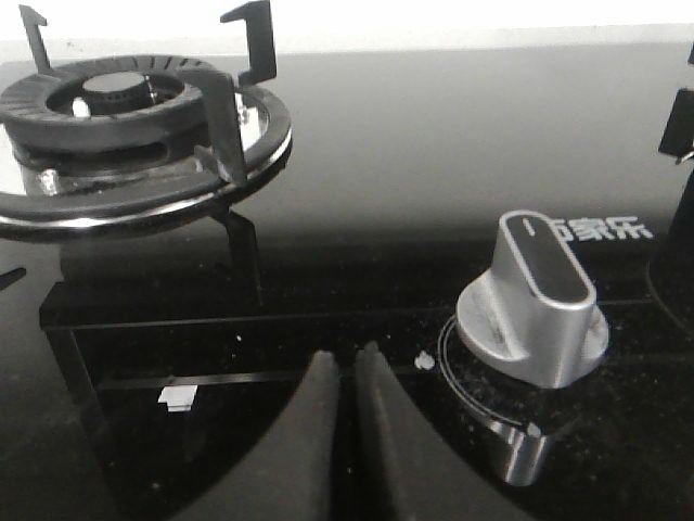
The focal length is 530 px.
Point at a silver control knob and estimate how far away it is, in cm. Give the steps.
Position in the image: (531, 320)
Endpoints: (506, 374), (570, 251)
Size in pixels = √((570 − 506)² + (374 − 251)²) = 139 px
Actual size ≈ 3.8 cm
Distance from the camera = focal length × actual size ÷ size in pixels = 530 × 3.8 ÷ 139 = 14.5 cm
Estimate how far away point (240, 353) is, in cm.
17.5
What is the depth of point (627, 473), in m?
0.135
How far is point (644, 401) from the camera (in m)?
0.154
